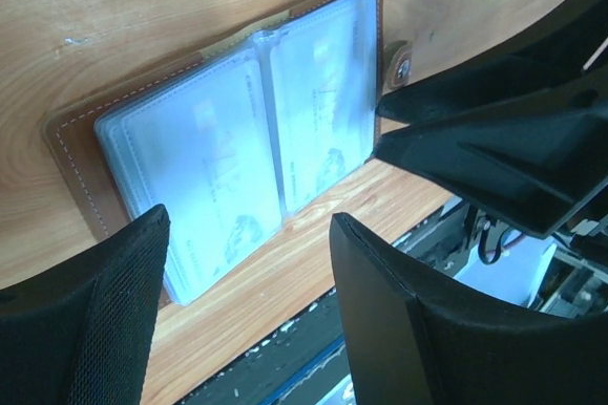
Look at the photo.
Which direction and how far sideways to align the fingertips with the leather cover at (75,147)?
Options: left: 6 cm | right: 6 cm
left: 6 cm
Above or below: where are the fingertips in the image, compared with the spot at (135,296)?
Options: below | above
above
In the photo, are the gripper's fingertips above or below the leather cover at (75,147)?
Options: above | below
below
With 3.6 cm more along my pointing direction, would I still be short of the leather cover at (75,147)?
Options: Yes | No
No
